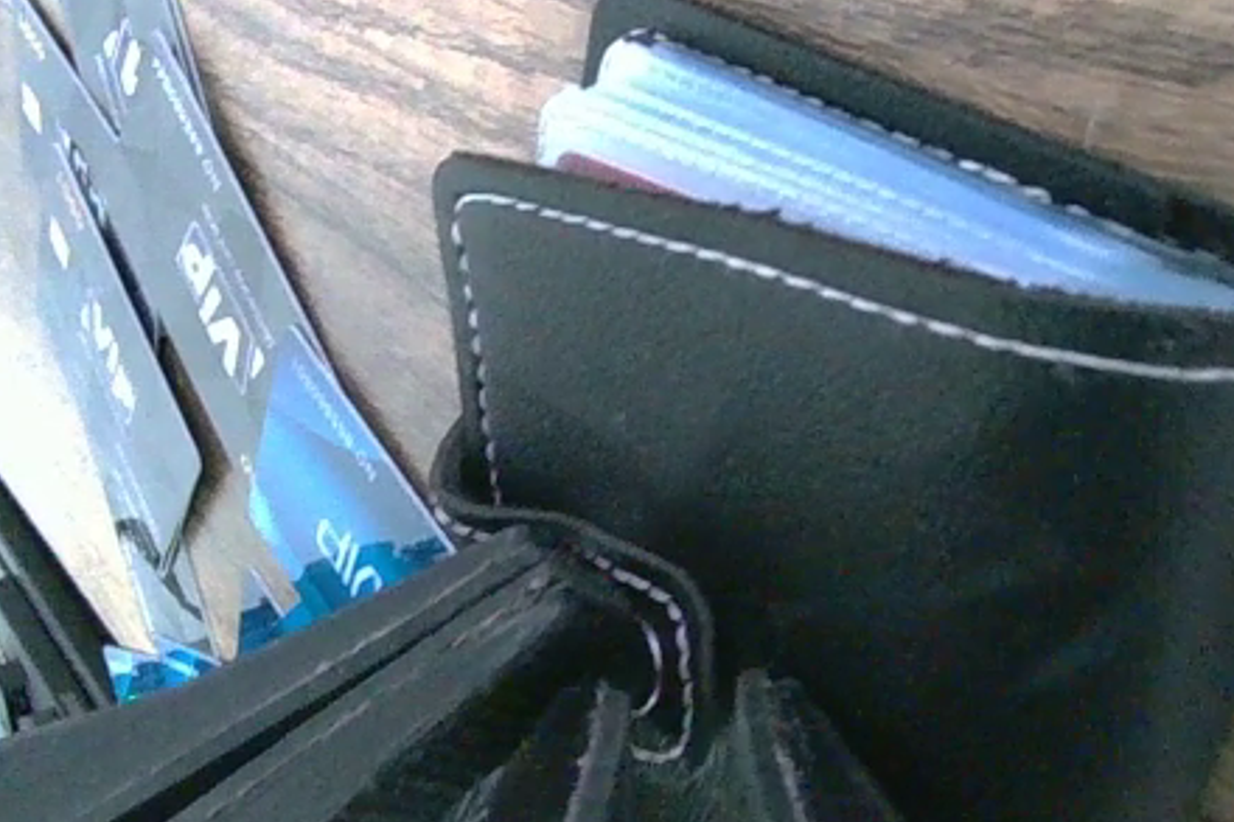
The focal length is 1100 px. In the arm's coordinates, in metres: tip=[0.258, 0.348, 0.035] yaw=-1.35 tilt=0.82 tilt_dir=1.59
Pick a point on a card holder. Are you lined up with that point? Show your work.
Card holder: pixel (966, 503)
Going straight down, the gripper lands at: (841, 651)
Offset right in the picture ~ 0.022 m
Offset up in the picture ~ 0.029 m
Picture right, in the arm's axes = (cos(yaw), sin(yaw)) = (cos(-1.35), sin(-1.35)) = (0.219, -0.976)
Picture up, in the arm's axes = (-sin(yaw), cos(yaw)) = (0.976, 0.219)
Move = offset right * picture right + offset up * picture up = 0.022 * (0.219, -0.976) + 0.029 * (0.976, 0.219) = (0.033, -0.015) m
Goal = tip + move = (0.258, 0.348) + (0.033, -0.015) = (0.291, 0.333) m
Distance to move = sqrt(0.033**2 + (-0.015)**2) = 0.036 m
Lined up (within 0.02 m)? 0.036 >= 0.02, so no
